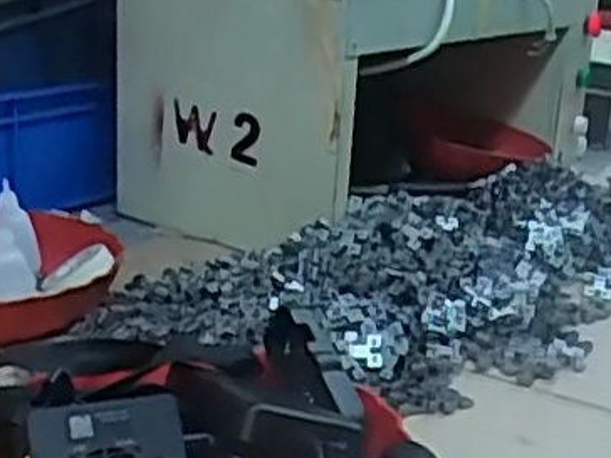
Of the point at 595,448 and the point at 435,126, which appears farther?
the point at 435,126

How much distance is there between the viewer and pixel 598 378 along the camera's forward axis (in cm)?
78.9

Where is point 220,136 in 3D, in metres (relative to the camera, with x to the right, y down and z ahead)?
(-0.091, -0.099, 1.075)

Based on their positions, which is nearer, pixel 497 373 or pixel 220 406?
pixel 220 406

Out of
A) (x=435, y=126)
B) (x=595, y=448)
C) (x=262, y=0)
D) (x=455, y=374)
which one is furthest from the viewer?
(x=435, y=126)

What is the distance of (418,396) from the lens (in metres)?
0.741

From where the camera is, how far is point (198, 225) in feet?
3.653

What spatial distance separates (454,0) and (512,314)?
0.417 m

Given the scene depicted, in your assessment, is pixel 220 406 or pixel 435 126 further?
pixel 435 126

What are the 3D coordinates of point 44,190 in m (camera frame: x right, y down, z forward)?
(-0.298, -0.044, 1.152)

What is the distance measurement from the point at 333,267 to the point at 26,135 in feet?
1.444

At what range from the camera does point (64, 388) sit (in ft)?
1.850

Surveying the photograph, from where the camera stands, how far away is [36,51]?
3.593 ft

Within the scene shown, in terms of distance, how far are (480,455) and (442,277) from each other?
22.9cm

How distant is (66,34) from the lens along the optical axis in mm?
1100

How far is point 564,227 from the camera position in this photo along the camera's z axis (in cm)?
109.6

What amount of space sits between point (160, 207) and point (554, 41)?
60.9 centimetres

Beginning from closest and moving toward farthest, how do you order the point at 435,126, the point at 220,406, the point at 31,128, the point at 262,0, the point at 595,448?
the point at 220,406
the point at 595,448
the point at 262,0
the point at 31,128
the point at 435,126

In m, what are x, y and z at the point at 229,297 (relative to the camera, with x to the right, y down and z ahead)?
(-0.061, 0.055, 0.799)

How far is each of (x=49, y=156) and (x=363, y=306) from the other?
1.603ft

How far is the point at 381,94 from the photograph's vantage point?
1116 millimetres

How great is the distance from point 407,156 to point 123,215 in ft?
1.166

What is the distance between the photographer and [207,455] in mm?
541
